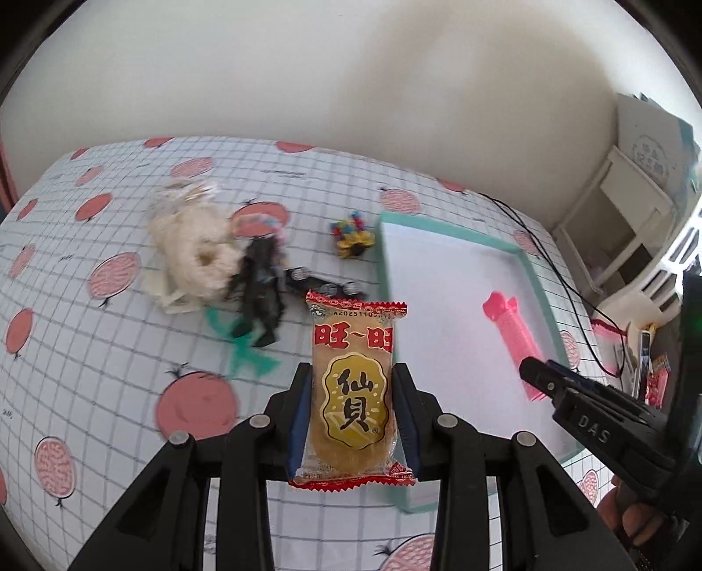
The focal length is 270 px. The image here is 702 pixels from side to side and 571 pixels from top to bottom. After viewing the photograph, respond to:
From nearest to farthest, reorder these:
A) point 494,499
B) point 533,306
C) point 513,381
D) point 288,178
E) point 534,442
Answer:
1. point 534,442
2. point 494,499
3. point 513,381
4. point 533,306
5. point 288,178

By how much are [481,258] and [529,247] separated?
0.567 ft

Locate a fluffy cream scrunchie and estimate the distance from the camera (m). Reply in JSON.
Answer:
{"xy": [193, 259], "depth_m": 0.181}

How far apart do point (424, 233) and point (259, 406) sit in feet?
0.863

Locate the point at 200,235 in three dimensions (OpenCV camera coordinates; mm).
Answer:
(-122, -55, 193)

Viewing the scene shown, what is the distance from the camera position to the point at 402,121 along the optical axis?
0.413m

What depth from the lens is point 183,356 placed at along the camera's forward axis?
0.187 metres

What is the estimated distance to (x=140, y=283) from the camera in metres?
0.209

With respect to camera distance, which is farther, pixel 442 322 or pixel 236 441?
pixel 442 322

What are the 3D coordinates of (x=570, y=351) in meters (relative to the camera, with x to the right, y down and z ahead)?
(0.324, 0.070, 0.293)

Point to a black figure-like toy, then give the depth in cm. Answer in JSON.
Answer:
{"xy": [259, 290], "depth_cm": 20.5}

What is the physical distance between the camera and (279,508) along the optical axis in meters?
0.144

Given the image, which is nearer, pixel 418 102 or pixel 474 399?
pixel 474 399

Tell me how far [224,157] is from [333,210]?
21.4cm

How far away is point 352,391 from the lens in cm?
11.2

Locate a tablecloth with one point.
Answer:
(110,352)

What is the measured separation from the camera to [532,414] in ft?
0.732

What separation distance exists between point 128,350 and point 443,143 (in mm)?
578

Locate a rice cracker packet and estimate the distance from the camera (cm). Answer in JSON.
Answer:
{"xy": [354, 395], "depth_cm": 11.2}

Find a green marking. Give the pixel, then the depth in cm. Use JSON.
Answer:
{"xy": [246, 347], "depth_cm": 20.4}

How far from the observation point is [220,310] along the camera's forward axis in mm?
217

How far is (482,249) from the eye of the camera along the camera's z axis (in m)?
0.336
